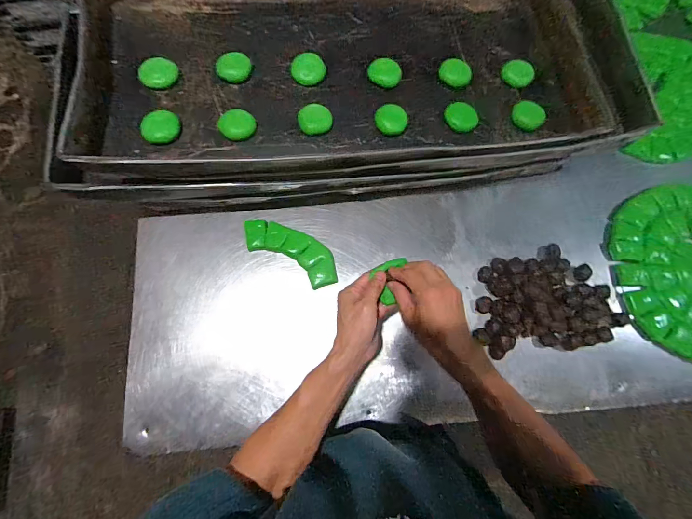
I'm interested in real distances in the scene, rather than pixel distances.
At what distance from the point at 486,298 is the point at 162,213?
0.58 m

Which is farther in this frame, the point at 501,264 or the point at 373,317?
the point at 501,264

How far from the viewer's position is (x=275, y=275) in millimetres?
589

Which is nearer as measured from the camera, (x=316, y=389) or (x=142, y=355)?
(x=316, y=389)

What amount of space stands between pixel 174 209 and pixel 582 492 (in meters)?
0.66

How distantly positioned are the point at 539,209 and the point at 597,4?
361 millimetres

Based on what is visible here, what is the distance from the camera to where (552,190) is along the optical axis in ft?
2.00

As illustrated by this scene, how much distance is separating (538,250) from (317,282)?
403 millimetres

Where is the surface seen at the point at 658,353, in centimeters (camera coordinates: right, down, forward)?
(53.1, 16.0, 55.8)

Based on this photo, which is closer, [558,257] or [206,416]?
[206,416]

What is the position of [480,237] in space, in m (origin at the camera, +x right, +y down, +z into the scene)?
(0.249, -0.041, 0.608)

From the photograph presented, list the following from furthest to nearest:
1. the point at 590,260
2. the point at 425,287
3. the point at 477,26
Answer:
the point at 590,260 > the point at 477,26 > the point at 425,287

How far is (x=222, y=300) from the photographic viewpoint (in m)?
0.58

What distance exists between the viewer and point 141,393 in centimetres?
53.5

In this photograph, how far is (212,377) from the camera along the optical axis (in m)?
0.55

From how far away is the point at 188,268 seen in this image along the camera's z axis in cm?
58.2

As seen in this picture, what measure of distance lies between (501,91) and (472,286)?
334mm

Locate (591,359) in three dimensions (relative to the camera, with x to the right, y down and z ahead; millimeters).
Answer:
(411, 167, 549)

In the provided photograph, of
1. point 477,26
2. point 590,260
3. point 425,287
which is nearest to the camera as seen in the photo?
point 425,287

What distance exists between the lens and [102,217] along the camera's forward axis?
0.56 metres

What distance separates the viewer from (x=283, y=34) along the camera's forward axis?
57.9 cm

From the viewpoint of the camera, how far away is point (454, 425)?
52.3cm

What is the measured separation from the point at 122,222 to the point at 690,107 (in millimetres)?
1152
